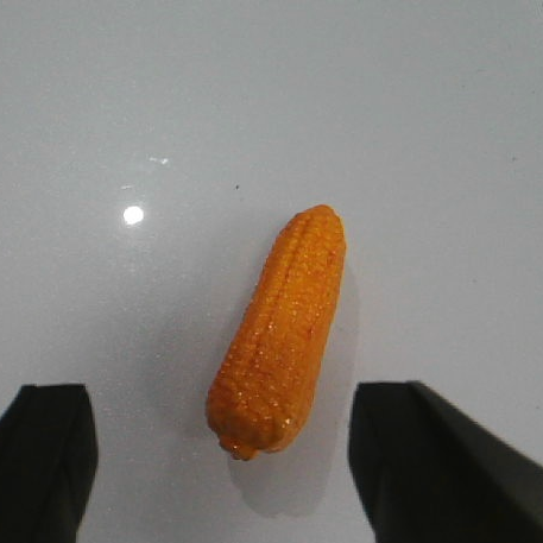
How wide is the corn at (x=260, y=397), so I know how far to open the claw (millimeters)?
41 mm, roughly.

